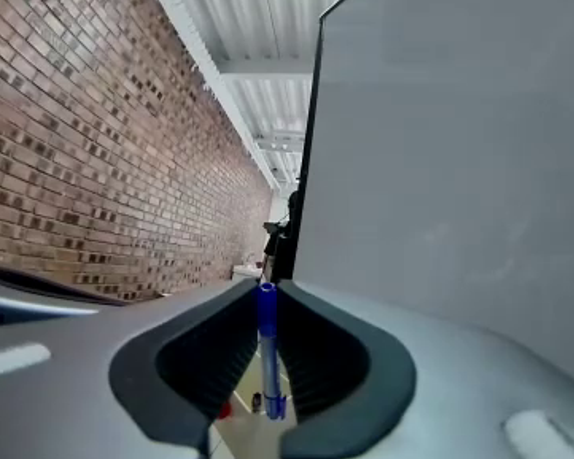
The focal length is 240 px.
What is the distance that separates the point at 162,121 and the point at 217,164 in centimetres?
95.6

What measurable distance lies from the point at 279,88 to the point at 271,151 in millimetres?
1224

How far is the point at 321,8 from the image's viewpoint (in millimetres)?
1409

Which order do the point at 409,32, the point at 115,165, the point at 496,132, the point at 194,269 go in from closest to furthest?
the point at 496,132
the point at 409,32
the point at 115,165
the point at 194,269

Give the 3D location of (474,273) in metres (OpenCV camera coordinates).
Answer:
(0.166, 0.048, 0.192)

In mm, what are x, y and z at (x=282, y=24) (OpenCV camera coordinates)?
(-25, -1775, 1602)

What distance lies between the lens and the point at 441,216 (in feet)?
0.737

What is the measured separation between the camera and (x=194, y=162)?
77.64 inches

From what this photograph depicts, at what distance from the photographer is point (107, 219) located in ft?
3.900

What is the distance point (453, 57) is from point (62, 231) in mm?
1488

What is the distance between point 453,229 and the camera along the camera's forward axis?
21.3 centimetres

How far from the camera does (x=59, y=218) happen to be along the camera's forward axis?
0.883 meters

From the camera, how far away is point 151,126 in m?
1.346

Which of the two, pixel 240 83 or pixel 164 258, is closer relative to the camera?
pixel 164 258

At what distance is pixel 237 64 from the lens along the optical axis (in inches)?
81.23

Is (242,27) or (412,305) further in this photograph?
(242,27)

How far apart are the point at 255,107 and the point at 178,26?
173.7 cm

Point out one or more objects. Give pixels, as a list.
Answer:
- blue marker [267, 347]
- bin [253, 381]
